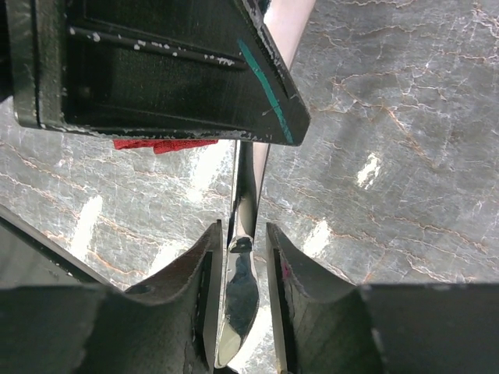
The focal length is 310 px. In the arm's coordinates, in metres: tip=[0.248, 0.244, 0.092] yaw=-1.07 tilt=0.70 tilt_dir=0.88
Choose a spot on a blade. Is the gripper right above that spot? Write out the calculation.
Blade: pixel (244, 295)
Where the gripper would land: (244, 230)
Error right in the picture ≈ 0.004 m
Error up in the picture ≈ -0.026 m
Picture right, in the arm's axes = (cos(yaw), sin(yaw)) = (cos(-1.07), sin(-1.07)) = (0.480, -0.877)
Picture up, in the arm's axes = (-sin(yaw), cos(yaw)) = (0.877, 0.480)
Move = error right × picture right + error up × picture up = 0.004 × (0.480, -0.877) + (-0.026) × (0.877, 0.480) = (-0.021, -0.016) m
Target = tip + move = (0.248, 0.244) + (-0.021, -0.016) = (0.227, 0.228) m
Distance to move = √((-0.021)² + (-0.016)²) = 0.026 m
Lined up (within 0.02 m)? 0.026 ≥ 0.02, so no
